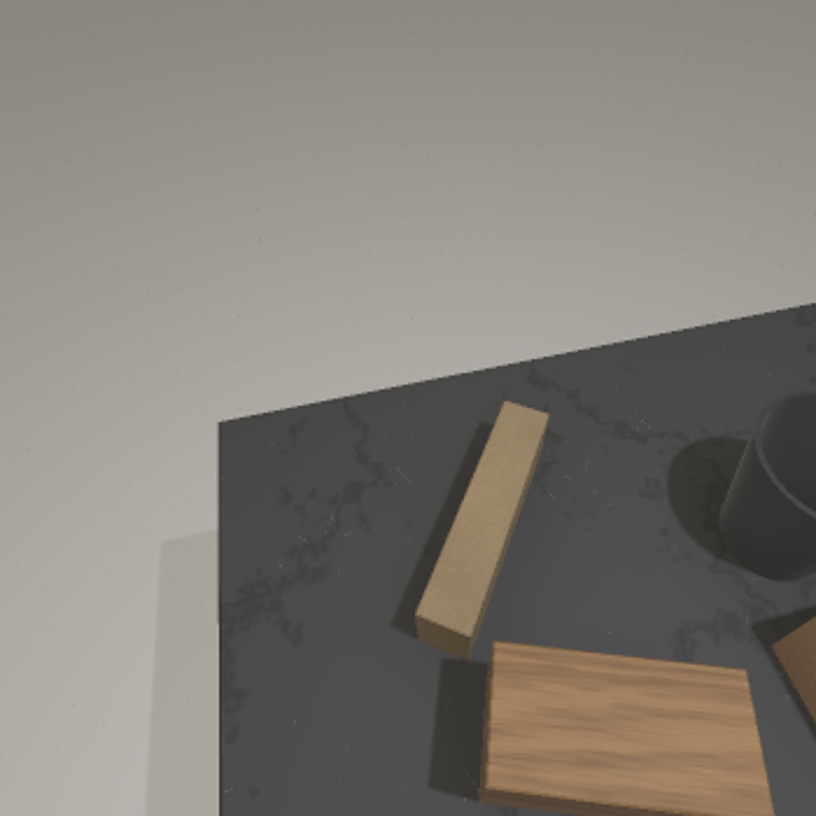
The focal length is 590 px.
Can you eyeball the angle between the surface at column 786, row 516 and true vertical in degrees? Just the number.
7

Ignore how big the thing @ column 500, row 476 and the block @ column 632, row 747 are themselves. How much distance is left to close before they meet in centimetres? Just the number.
1.2

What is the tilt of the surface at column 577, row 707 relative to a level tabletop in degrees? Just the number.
0

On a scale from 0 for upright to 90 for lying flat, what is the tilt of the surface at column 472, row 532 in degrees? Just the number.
90

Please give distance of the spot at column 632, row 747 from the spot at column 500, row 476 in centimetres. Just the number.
14.1

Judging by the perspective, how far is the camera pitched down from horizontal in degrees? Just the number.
54

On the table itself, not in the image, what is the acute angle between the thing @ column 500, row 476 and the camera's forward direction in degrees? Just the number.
29

